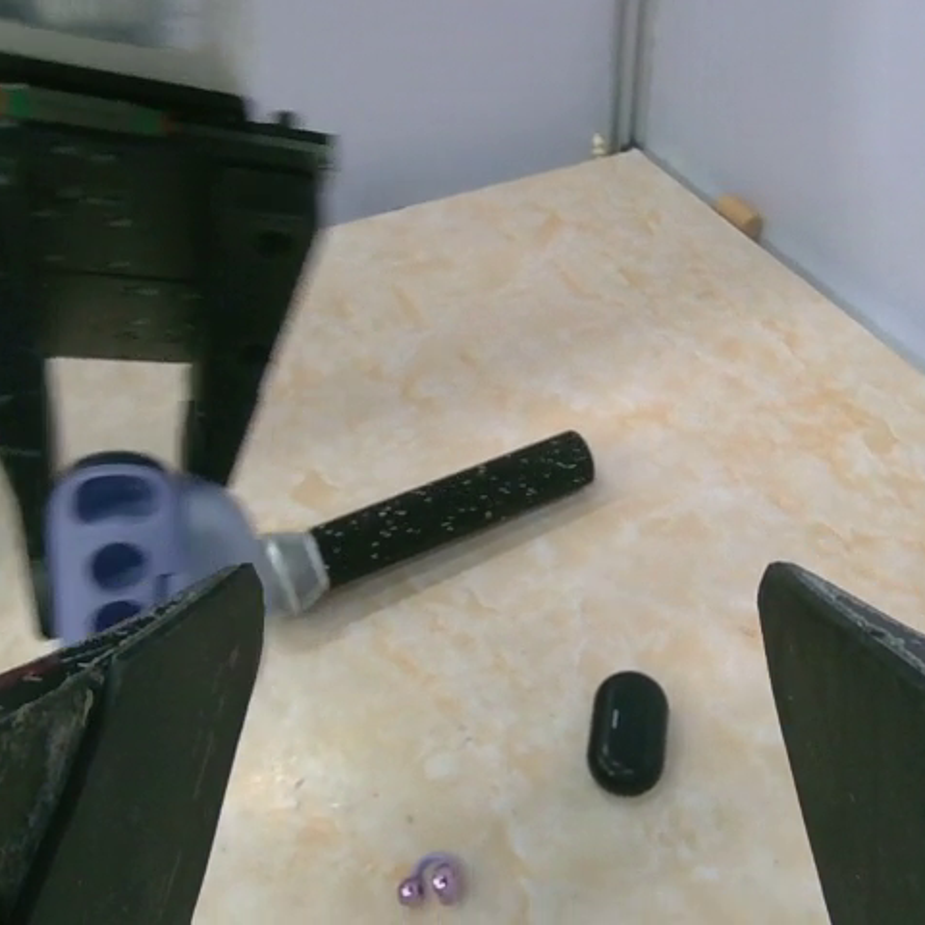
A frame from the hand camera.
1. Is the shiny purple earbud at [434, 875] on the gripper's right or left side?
left
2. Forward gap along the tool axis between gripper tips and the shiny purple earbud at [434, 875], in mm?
25
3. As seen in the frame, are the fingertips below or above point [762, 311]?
below
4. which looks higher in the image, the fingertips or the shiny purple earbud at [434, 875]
the fingertips
